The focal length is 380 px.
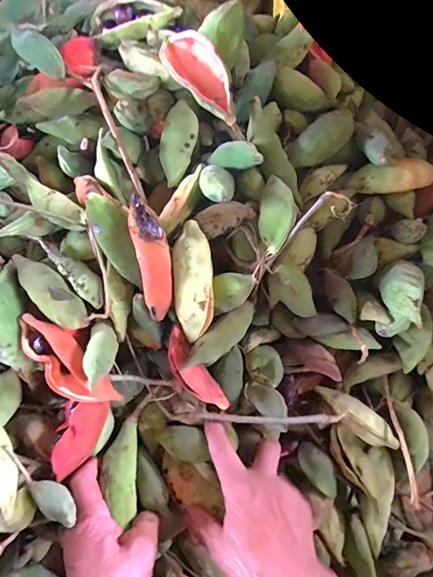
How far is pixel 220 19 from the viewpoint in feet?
1.189

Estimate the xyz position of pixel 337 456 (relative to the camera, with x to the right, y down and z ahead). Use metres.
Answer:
(0.121, 0.169, 0.380)

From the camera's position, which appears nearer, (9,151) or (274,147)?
(274,147)

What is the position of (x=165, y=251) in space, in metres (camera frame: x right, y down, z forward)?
(-0.043, -0.031, 0.320)

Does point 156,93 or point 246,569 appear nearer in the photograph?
point 246,569

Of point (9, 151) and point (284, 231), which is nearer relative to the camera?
point (284, 231)

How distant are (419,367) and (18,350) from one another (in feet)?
1.374

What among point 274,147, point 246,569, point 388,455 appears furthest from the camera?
point 388,455

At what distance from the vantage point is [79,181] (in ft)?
1.251

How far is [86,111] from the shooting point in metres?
0.408

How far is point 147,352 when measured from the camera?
1.395 feet

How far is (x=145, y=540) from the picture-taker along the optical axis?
1.013 feet

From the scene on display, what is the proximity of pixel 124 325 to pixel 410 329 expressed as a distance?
28.8cm

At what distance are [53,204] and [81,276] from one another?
0.246 feet

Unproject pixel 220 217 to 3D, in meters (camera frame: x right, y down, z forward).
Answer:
(0.003, -0.064, 0.340)

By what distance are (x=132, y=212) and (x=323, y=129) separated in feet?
0.690

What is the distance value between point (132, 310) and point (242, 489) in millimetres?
184

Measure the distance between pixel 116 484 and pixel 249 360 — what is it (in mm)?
171

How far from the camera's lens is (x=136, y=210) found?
30.3 cm

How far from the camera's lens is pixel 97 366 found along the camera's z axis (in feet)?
1.024

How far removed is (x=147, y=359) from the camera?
0.425 metres

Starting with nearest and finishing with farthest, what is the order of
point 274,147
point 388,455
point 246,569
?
point 246,569, point 274,147, point 388,455

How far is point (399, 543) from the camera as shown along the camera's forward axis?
41.2 cm
